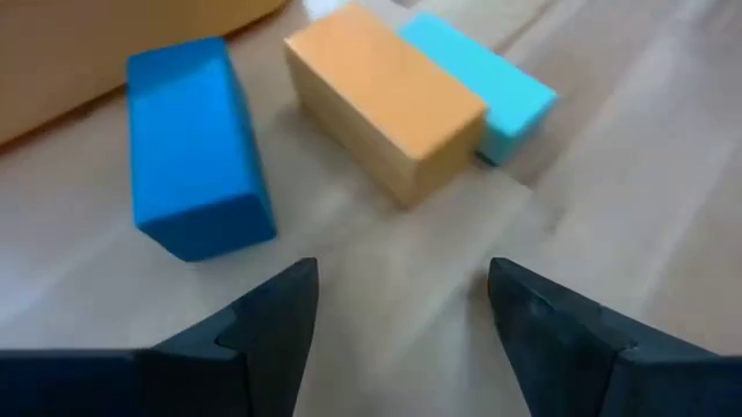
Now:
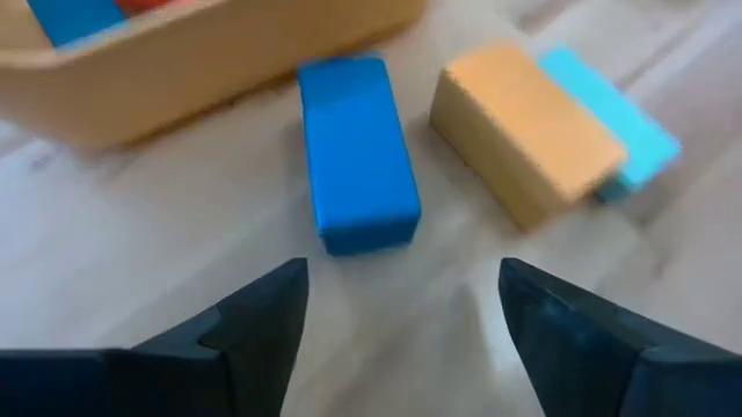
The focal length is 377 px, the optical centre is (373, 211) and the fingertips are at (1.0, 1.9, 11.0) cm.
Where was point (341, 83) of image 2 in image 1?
[171, 69]
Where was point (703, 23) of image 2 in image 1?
out of view
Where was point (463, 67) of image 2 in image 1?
[304, 40]
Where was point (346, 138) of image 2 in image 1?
[172, 124]
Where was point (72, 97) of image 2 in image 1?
out of view
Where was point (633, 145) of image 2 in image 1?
[499, 100]
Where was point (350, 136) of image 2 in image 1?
[178, 121]
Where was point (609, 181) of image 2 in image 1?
[486, 140]
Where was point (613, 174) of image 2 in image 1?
[486, 132]
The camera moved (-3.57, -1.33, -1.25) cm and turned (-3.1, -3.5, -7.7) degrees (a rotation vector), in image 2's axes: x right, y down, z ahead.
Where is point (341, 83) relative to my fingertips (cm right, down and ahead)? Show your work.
In image 1: (171, 69)
Lens distortion: small
Corrected for the turn = (171, 69) rotated by (3.1, 3.5, 7.7) degrees = (217, 25)
Parallax in x = 217 - 341 = -124 px
Pixels from centre = 217 - 373 = -156 px
Depth = (focal length · move right - pixels from centre · move ahead) / parallax = (377 · (-3.57) - (-156) · (-1.25)) / (-124) = (-1345.89 - 195) / (-124) = -1540.89 / (-124) = 12.4 cm
Right of the camera = (x - centre x) · depth / focal length = (341 - 373) · 12.4 / 377 = -1.1 cm
Down from the camera = (y - centre y) · depth / focal length = (83 - 211) · 12.4 / 377 = -4.2 cm
Offset = (right, down, depth) - fingertips = (-1.1, -4.2, 12.4) - (1.0, 1.9, 11.0) = (-2.1, -6.1, 1.4) cm
Between the fingers? no
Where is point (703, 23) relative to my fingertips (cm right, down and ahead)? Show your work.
In image 1: out of view, so can't triangulate
Estimated depth ≈ 17.6 cm
Right of the camera ≈ 15.6 cm
Down from the camera ≈ -8.9 cm
Offset = (right, down, depth) - fingertips = (15.6, -8.9, 17.6) - (1.0, 1.9, 11.0) = (14.6, -10.8, 6.6) cm
Between the fingers? no
